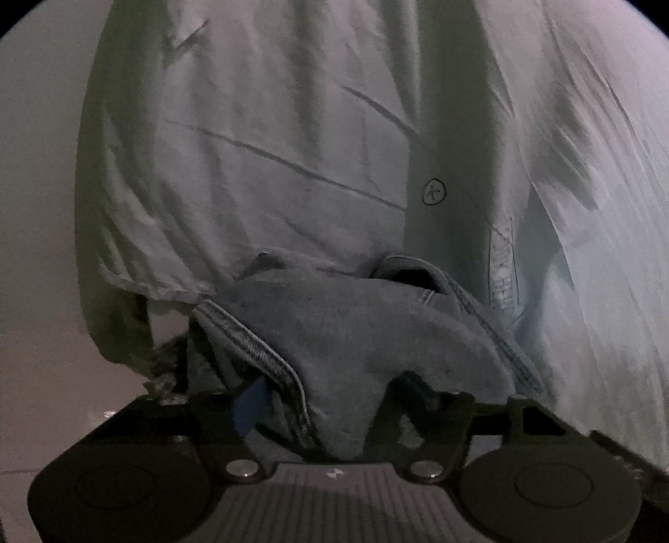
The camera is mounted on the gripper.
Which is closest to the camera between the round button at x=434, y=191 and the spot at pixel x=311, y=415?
spot at pixel x=311, y=415

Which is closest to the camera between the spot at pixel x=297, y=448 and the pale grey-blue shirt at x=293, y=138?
spot at pixel x=297, y=448

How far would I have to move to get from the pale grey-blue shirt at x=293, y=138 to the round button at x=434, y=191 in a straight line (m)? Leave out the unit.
0.148

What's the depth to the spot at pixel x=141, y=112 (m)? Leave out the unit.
0.143

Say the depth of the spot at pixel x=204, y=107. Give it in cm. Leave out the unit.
15.0

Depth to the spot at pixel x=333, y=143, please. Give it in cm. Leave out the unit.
20.2

